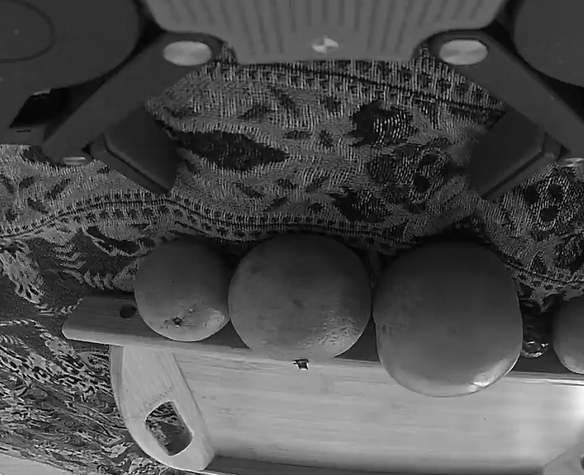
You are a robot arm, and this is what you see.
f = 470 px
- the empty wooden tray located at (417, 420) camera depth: 279 millimetres
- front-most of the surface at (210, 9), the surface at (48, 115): the surface at (210, 9)
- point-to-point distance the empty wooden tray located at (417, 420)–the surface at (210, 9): 283 millimetres
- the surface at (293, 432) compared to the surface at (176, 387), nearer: the surface at (176, 387)
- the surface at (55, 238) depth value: 185 millimetres
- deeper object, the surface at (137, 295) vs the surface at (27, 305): the surface at (27, 305)
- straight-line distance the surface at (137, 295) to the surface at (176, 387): 114 millimetres
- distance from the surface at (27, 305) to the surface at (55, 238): 57 millimetres
